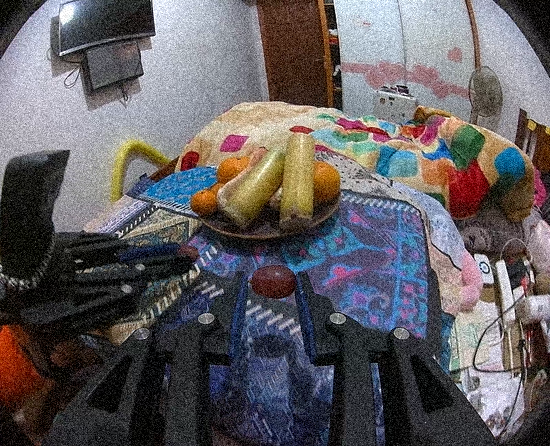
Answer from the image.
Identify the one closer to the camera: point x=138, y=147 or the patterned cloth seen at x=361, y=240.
patterned cloth seen at x=361, y=240
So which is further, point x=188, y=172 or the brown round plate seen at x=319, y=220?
point x=188, y=172
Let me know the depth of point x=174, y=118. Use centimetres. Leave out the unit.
137.0
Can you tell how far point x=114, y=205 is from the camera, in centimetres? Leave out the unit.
57.1
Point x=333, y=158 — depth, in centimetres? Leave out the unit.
45.5
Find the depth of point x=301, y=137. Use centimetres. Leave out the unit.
22.0
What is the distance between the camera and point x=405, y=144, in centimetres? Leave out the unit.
52.3
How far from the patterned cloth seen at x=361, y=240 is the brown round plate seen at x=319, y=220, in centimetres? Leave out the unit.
5.4
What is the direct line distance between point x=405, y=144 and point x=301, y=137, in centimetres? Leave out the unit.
51.6
